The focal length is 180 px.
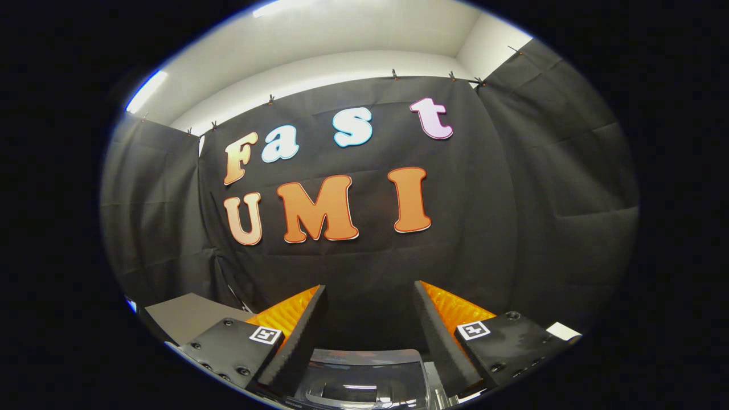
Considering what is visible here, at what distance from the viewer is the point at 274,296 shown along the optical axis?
2.773ft

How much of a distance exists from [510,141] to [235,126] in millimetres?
1819

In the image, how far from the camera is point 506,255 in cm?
73.9

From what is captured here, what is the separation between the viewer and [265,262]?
2.764 ft

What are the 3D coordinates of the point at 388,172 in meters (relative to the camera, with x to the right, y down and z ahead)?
(0.082, -0.181, 0.802)

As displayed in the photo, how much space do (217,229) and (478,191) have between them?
5.124 feet

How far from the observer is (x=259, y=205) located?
33.64 inches

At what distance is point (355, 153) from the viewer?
2.690 ft

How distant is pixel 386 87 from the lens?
84.5cm

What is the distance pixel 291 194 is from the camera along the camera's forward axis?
2.727 feet

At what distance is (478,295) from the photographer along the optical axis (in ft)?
2.421

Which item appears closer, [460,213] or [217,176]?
[460,213]

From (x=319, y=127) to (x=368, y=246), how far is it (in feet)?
2.390

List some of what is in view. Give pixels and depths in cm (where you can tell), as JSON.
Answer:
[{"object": "black cloth wall", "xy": [512, 228], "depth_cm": 74.7}, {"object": "small square black-and-white marker", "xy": [266, 335]}, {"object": "washing machine", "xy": [364, 381]}]

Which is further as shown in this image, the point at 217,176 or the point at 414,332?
the point at 217,176

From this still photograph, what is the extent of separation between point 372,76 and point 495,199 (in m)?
1.140

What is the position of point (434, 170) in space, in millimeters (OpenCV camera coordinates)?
(296, -199, 793)
